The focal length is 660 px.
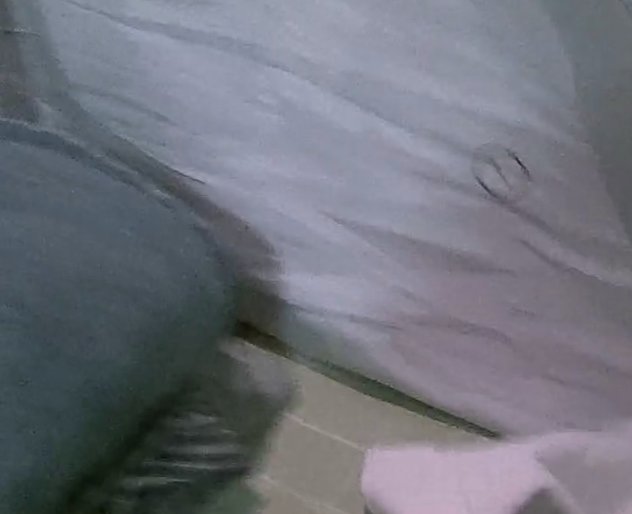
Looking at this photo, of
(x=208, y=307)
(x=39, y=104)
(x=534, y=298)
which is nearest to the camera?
(x=208, y=307)

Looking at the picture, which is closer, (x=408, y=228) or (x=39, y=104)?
(x=408, y=228)

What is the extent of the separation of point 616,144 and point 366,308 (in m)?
0.171

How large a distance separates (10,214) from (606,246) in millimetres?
310

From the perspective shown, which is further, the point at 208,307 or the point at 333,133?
the point at 333,133

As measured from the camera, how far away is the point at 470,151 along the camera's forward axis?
1.169ft

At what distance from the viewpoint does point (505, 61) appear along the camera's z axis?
328mm

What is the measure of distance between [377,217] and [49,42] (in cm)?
27.5

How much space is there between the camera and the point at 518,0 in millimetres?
306

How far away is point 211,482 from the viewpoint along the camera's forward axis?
29.9cm

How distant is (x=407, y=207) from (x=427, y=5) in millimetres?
116

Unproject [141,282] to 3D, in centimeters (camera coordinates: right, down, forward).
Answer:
(-7.2, 0.8, 26.7)

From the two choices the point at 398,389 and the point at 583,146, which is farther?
the point at 398,389

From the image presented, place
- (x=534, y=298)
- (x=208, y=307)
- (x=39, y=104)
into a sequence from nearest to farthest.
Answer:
(x=208, y=307)
(x=534, y=298)
(x=39, y=104)

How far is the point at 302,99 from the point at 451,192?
0.102 metres

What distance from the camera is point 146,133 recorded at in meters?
0.421

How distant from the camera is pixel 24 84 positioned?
17.89 inches

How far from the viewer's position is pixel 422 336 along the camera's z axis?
0.382 m

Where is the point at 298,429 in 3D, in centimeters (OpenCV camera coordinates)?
(-1.2, 10.0, 38.1)

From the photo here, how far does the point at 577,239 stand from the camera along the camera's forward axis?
34.9 centimetres

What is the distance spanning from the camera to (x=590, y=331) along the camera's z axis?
356 millimetres

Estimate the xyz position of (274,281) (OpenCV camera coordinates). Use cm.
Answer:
(-2.5, 1.5, 40.4)

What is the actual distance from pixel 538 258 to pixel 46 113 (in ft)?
1.173
